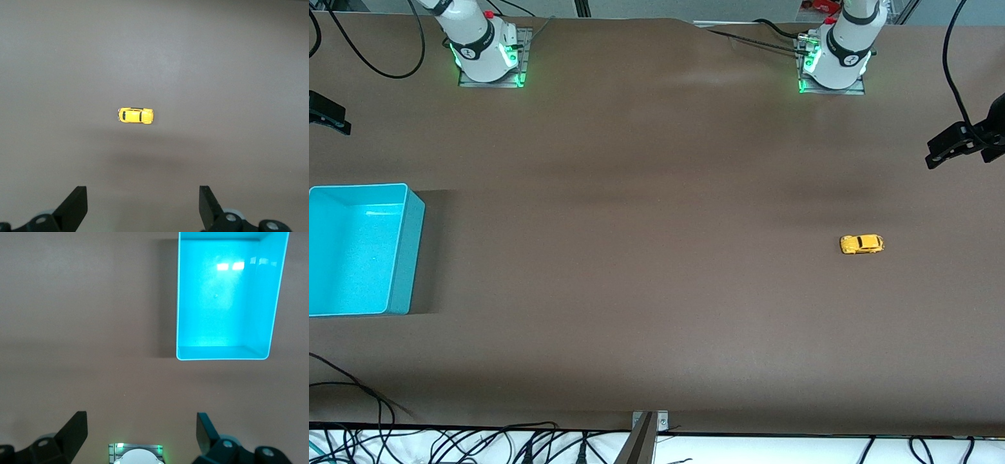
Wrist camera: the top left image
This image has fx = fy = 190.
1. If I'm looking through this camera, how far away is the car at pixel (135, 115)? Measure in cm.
Maybe 56.4 cm.
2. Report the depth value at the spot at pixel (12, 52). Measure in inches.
I'd say 22.7 in.
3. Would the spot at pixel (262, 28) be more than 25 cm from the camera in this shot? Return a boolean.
True
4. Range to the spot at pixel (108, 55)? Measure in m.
I'd say 0.579 m.
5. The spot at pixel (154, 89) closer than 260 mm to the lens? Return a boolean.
False
